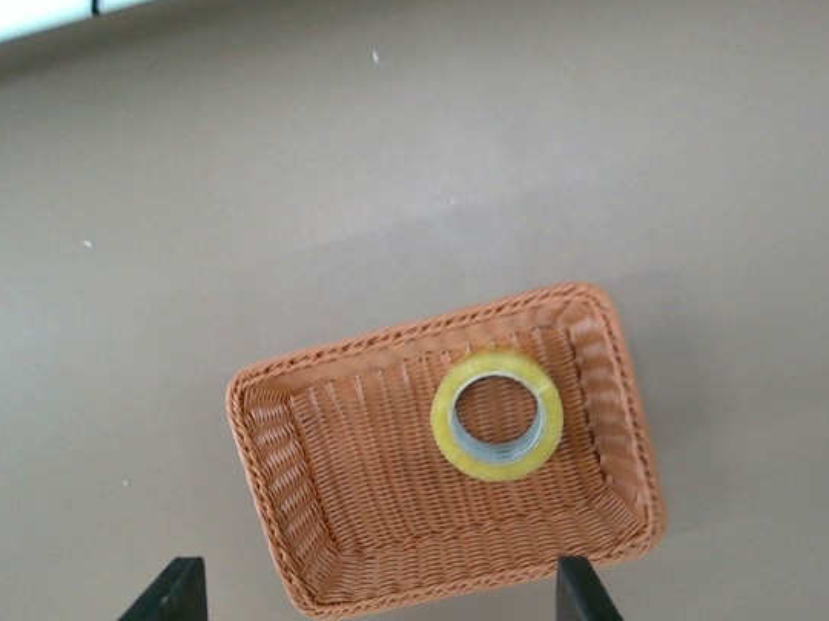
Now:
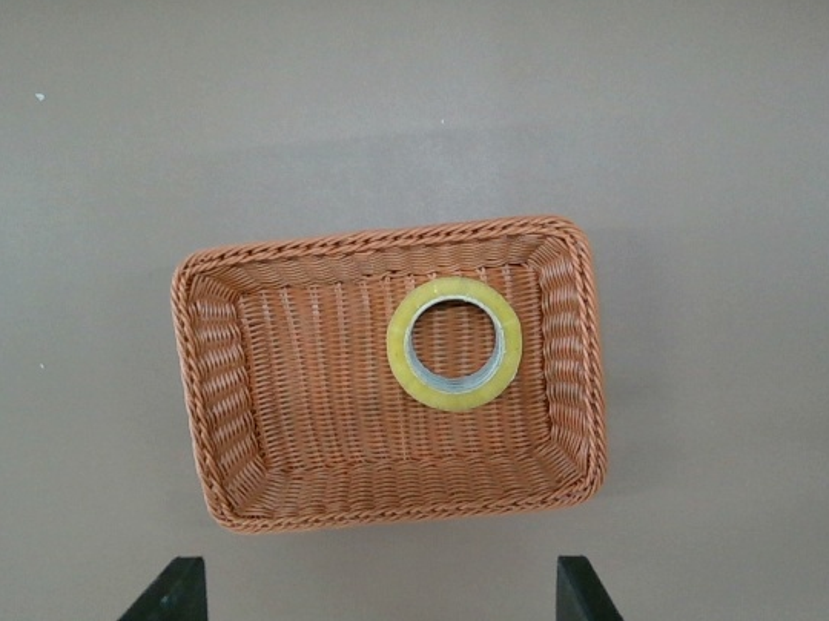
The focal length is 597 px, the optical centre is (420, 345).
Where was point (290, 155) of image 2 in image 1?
[315, 258]
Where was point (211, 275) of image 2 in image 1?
[260, 386]
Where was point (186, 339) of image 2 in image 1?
[247, 449]
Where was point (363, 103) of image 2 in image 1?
[374, 198]
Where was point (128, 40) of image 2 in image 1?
[154, 180]
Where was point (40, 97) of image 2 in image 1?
[88, 244]
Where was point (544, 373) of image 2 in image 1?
[590, 426]
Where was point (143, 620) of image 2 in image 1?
on the gripper
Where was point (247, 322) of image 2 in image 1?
[301, 419]
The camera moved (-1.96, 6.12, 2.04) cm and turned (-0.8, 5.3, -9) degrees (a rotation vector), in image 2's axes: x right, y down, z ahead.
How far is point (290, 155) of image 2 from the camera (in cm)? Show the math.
Match in image 1: (315, 258)
Lens distortion: small
Corrected for the turn = (315, 258) rotated by (0.8, -5.3, 9) degrees = (273, 228)
Shift in y = 228 - 155 = 73 px
Pixels from centre = 228 - 345 = -117 px
Depth = (focal length * move down - pixels from centre * move ahead) / shift = (597 * 6.12 - (-117) * 2.04) / 73 = (3653.64 - (-238.68)) / 73 = 3892.32 / 73 = 53.3 cm
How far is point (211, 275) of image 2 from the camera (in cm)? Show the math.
Match in image 1: (260, 386)
Lens distortion: small
Corrected for the turn = (260, 386) rotated by (0.8, -5.3, 9) degrees = (195, 348)
Shift in y = 348 - 275 = 73 px
Pixels from centre = 348 - 345 = 3 px
Depth = (focal length * move down - pixels from centre * move ahead) / shift = (597 * 6.12 - 3 * 2.04) / 73 = (3653.64 - 6.12) / 73 = 3647.52 / 73 = 50.0 cm
